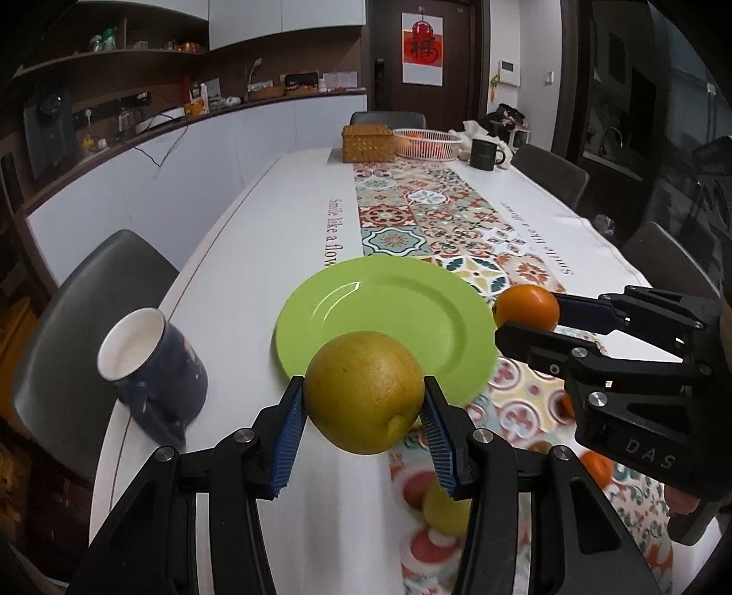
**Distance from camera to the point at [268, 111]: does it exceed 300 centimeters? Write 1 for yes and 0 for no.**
0

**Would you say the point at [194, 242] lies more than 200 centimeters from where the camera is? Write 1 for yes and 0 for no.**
0

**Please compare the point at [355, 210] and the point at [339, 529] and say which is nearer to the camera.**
The point at [339, 529].

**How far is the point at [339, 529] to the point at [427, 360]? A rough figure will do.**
About 17 centimeters.

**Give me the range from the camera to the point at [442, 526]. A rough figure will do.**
About 13 centimeters.

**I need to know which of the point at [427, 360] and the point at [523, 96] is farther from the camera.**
The point at [523, 96].

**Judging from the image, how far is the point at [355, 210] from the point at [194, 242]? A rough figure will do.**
About 101 centimeters.

